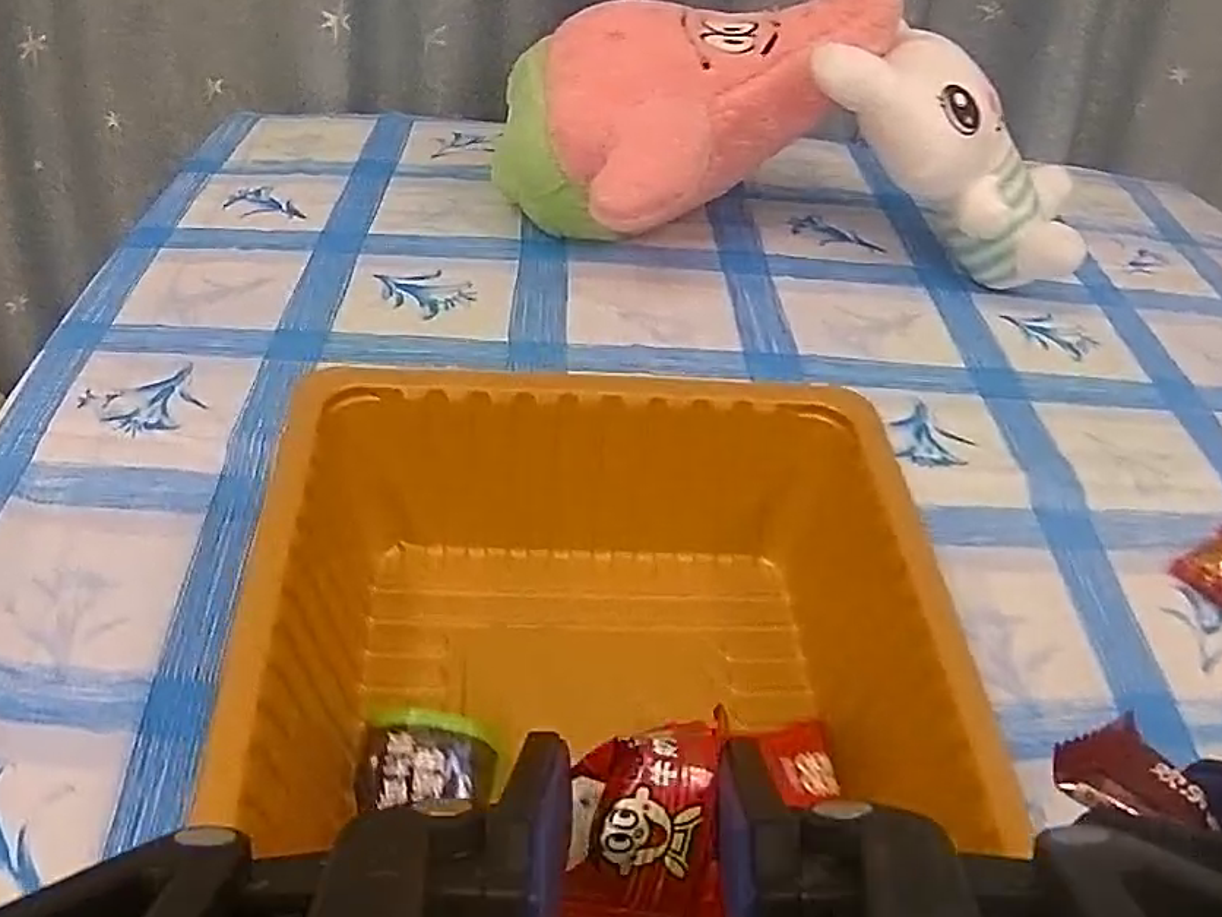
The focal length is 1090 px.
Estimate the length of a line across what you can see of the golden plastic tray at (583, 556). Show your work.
Real size ≈ 21.6 cm
Opposite edges: (237, 611), (953, 611)
Size in pixels = 953 - 237 = 716 px
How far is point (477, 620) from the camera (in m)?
0.393
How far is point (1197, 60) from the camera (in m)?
0.826
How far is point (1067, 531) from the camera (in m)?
0.464
